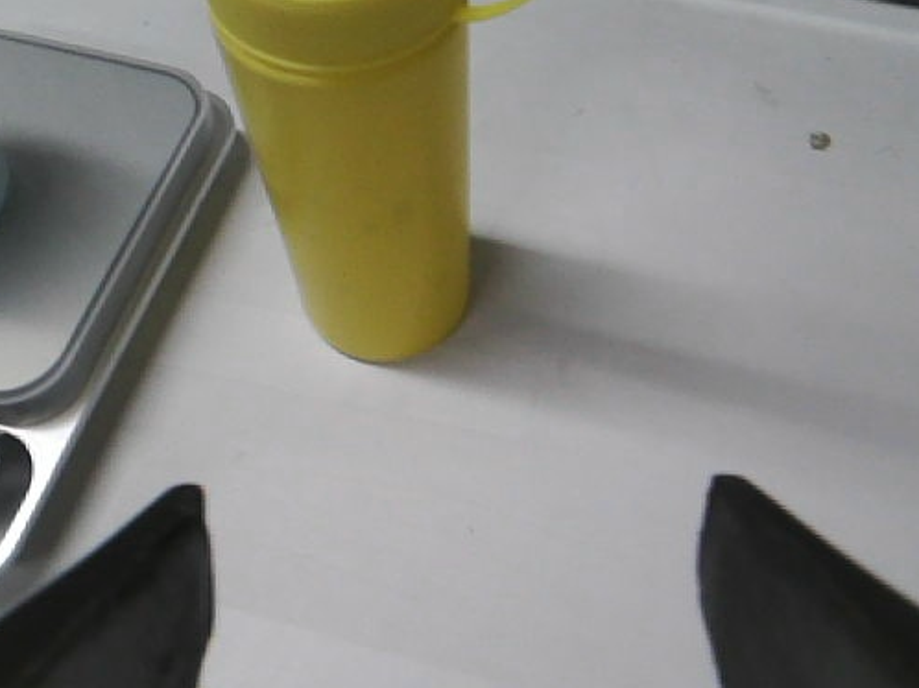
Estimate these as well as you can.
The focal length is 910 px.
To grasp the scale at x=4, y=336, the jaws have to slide left.
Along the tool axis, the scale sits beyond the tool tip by seventeen centimetres.
